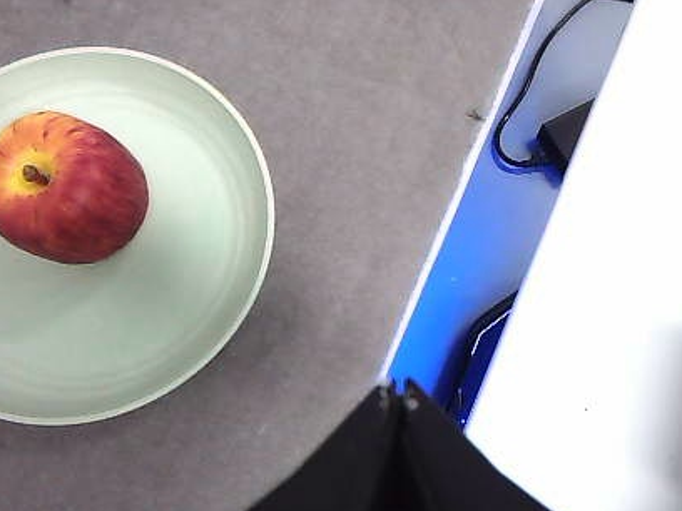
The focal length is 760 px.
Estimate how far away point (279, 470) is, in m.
0.379
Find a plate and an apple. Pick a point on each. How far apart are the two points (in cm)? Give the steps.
Plate: pixel (152, 303), depth: about 39.8 cm
Apple: pixel (64, 189), depth: about 35.5 cm
Offset in the image plane: about 6.2 cm
Depth offset = 39.8 - 35.5 = 4.3 cm
Total distance = sqrt(offset in the image plane^2 + depth offset^2) = sqrt(6.2^2 + 4.3^2) = 7.5 cm
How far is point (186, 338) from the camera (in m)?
0.389
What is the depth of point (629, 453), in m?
0.380
